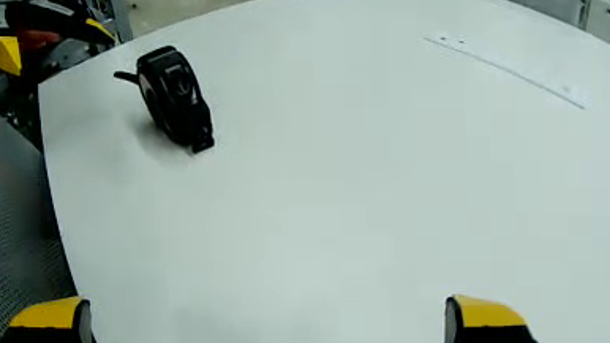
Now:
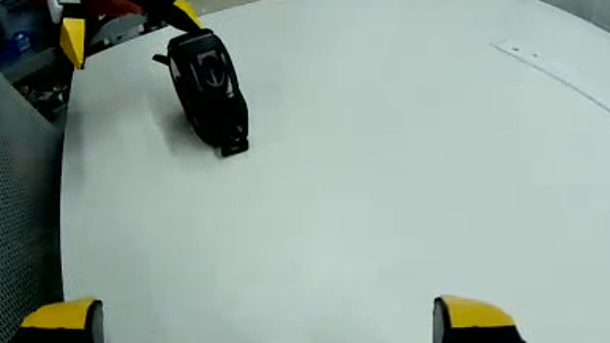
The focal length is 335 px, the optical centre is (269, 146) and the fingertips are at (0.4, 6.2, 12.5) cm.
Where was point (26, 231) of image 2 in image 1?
[23, 241]
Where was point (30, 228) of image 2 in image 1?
[28, 238]
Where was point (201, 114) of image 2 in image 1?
[170, 120]
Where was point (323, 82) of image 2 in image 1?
[272, 85]
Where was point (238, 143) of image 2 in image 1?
[205, 140]
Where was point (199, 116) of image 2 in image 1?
[170, 121]
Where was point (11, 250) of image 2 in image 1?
[13, 259]
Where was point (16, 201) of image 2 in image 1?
[11, 214]
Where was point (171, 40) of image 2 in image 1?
[139, 58]
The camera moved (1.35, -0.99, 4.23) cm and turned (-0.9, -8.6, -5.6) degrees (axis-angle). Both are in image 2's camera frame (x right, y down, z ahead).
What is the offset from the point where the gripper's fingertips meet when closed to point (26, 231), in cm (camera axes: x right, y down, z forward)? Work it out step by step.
In image 1: (23, 241)
Lens distortion: large, but it has little effect on this depth
Without the rotation = (23, 241) rotated by (0.9, 8.6, 5.6) degrees = (87, 207)
Shift in x = 87 - 26 = 61 px
Pixels from centre = 87 - 269 = -182 px
Depth = (focal length * move right - pixels from centre * move ahead) / shift = (335 * 1.35 - (-182) * 4.23) / 61 = (452.25 - (-769.86)) / 61 = 1222.11 / 61 = 20.0 cm
Right of the camera ≈ -18.5 cm
Down from the camera ≈ 6.5 cm
Offset = (right, down, depth) - fingertips = (-18.5, 6.5, 20.0) - (0.4, 6.2, 12.5) = (-18.9, 0.3, 7.5) cm
Is that point where the fingertips would close? no
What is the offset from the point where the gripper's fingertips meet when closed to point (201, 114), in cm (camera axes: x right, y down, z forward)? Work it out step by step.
In image 1: (170, 120)
Lens distortion: too large to triangulate
Estimated depth ≈ 26.2 cm
Right of the camera = (x - centre x) * depth / focal length = (201 - 269) * 26.2 / 335 = -5.3 cm
Down from the camera = (y - centre y) * depth / focal length = (114 - 146) * 26.2 / 335 = -2.5 cm
Offset = (right, down, depth) - fingertips = (-5.3, -2.5, 26.2) - (0.4, 6.2, 12.5) = (-5.7, -8.7, 13.7) cm
Is that point where the fingertips would close? no
